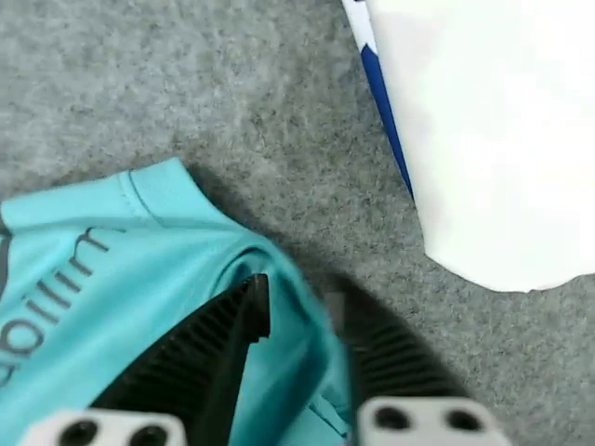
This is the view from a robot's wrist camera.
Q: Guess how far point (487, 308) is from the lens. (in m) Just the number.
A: 0.201
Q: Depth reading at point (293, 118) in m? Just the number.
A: 0.180
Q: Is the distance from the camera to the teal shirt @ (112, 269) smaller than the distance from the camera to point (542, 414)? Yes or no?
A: yes
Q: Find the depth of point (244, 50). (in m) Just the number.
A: 0.175
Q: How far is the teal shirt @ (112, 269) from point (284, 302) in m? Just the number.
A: 0.063
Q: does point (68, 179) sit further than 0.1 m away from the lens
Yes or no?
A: yes
